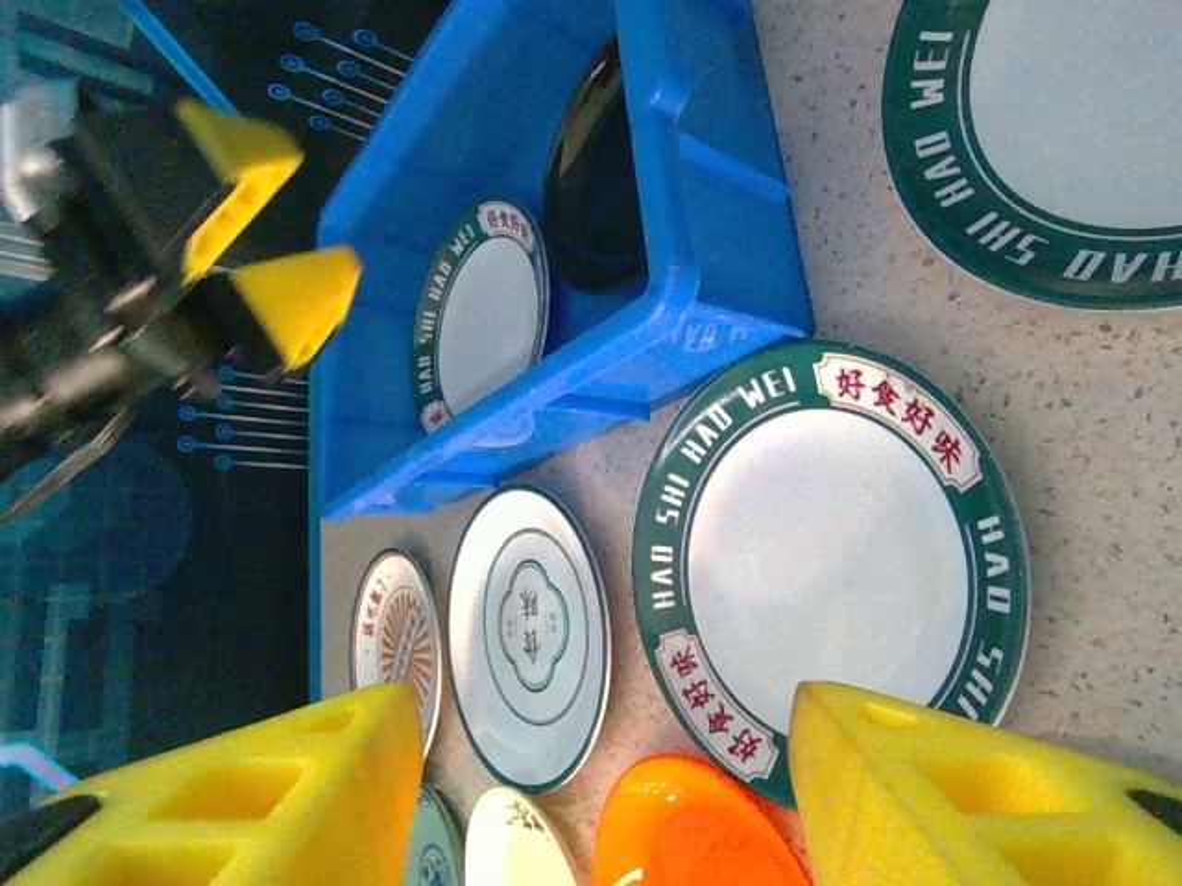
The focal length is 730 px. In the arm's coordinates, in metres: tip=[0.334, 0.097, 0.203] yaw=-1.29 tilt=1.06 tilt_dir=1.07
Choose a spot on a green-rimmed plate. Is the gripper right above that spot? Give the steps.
Green-rimmed plate: pixel (832, 554)
Going straight down, the gripper lands at: (1124, 643)
Error right in the image ≈ -0.091 m
Error up in the image ≈ 0.030 m
Image right, in the arm's axes = (cos(yaw), sin(yaw)) = (cos(-1.29), sin(-1.29)) = (0.277, -0.961)
Image up, in the arm's axes = (-sin(yaw), cos(yaw)) = (0.961, 0.277)
Move = error right · image right + error up · image up = -0.091 · (0.277, -0.961) + 0.030 · (0.961, 0.277) = (0.004, 0.096) m
Target = tip + move = (0.334, 0.097) + (0.004, 0.096) = (0.338, 0.193) m
Distance to move = √(0.004² + 0.096²) = 0.096 m
Lined up (within 0.02 m)? 0.096 ≥ 0.02, so no
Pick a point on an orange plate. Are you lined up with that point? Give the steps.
Orange plate: pixel (693, 831)
Going straight down, the gripper lands at: (1124, 643)
Error right in the image ≈ -0.175 m
Error up in the image ≈ -0.089 m
Image right, in the arm's axes = (cos(yaw), sin(yaw)) = (cos(-1.29), sin(-1.29)) = (0.277, -0.961)
Image up, in the arm's axes = (-sin(yaw), cos(yaw)) = (0.961, 0.277)
Move = error right · image right + error up · image up = -0.175 · (0.277, -0.961) + (-0.089) · (0.961, 0.277) = (-0.134, 0.144) m
Target = tip + move = (0.334, 0.097) + (-0.134, 0.144) = (0.200, 0.241) m
Distance to move = √((-0.134)² + 0.144²) = 0.197 m
Lined up (within 0.02 m)? 0.197 ≥ 0.02, so no
